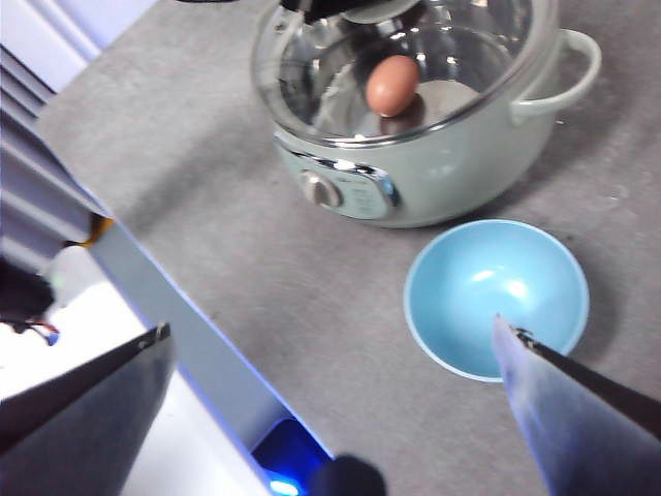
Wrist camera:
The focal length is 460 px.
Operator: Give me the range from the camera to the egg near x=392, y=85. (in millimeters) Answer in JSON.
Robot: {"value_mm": 405}
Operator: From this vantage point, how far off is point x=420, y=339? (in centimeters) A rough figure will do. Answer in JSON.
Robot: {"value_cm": 33}
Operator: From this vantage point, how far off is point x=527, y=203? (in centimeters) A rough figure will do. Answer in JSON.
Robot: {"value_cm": 41}
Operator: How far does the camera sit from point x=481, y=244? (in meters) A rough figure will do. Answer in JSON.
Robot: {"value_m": 0.36}
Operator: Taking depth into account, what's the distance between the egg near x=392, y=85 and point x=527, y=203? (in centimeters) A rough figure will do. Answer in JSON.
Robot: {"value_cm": 16}
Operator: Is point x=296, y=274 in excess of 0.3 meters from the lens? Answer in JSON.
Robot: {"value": true}
